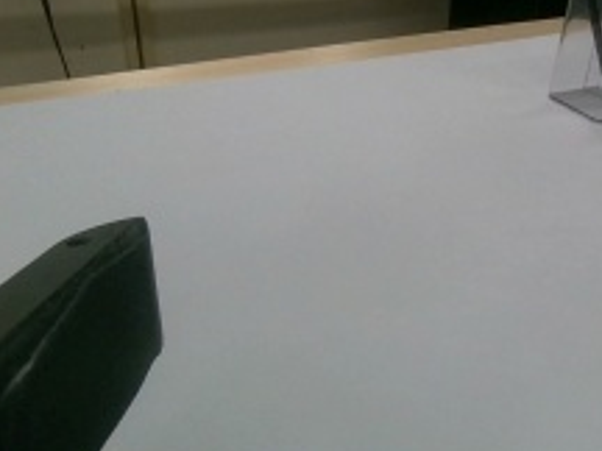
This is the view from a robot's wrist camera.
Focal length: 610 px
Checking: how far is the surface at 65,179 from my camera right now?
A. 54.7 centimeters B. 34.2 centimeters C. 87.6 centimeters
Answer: B.
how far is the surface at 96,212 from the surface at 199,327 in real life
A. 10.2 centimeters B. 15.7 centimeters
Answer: A.
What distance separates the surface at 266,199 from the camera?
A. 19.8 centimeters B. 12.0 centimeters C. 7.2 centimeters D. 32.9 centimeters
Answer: D.
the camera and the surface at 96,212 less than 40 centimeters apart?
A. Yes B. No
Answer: A.
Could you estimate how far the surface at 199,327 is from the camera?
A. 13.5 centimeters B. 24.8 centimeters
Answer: B.
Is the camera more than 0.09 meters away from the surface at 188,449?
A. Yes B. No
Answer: A.
